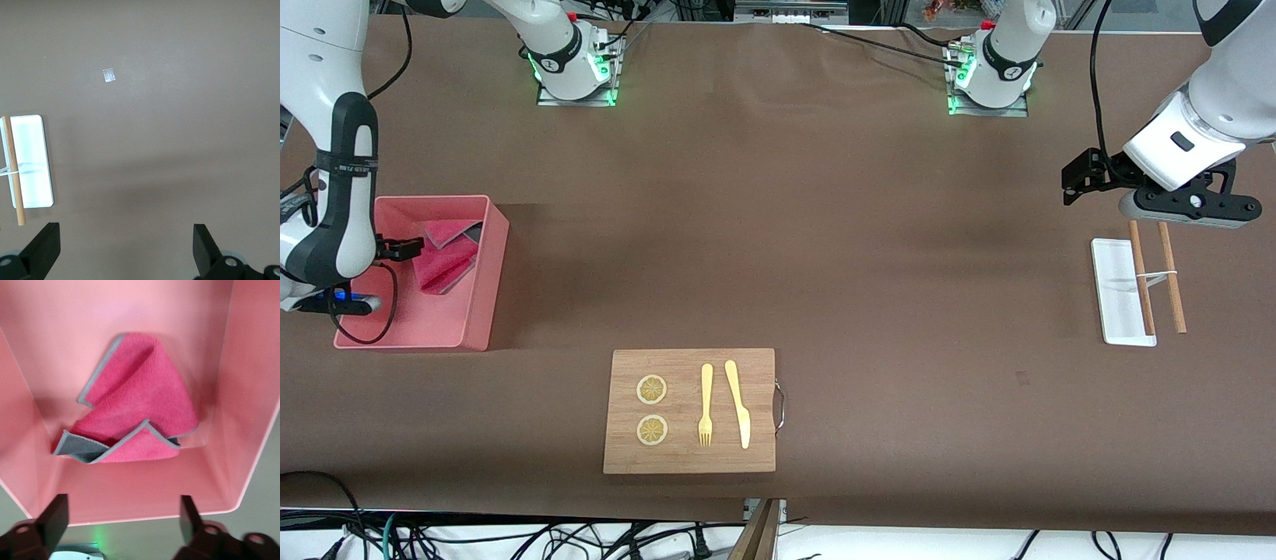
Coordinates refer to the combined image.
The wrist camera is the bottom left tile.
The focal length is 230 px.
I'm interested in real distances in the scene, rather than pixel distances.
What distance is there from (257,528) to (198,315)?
0.54 metres

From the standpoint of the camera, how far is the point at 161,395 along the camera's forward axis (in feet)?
0.82

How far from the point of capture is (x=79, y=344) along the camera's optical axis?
0.23 meters

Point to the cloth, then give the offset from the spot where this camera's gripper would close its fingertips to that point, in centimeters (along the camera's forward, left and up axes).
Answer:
(137,409), offset (10.2, -0.7, 7.3)

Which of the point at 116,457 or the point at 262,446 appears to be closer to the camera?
the point at 262,446

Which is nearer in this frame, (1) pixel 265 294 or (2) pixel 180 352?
(1) pixel 265 294

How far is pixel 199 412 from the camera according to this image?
0.966ft

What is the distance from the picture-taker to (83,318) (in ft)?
0.69

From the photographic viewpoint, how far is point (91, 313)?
8.22 inches

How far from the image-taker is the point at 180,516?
0.15m

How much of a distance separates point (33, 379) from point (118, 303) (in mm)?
125

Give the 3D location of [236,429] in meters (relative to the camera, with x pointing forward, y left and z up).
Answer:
(0.236, -0.101, -0.010)

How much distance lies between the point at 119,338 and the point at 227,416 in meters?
0.14

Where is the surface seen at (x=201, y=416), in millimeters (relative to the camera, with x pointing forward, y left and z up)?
(300, -82, 5)

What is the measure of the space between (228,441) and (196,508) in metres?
0.15

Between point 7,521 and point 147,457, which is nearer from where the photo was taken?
point 147,457

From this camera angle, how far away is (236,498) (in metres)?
0.26

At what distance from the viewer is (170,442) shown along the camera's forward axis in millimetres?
294

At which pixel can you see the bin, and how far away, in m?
(262,391), 0.180 m
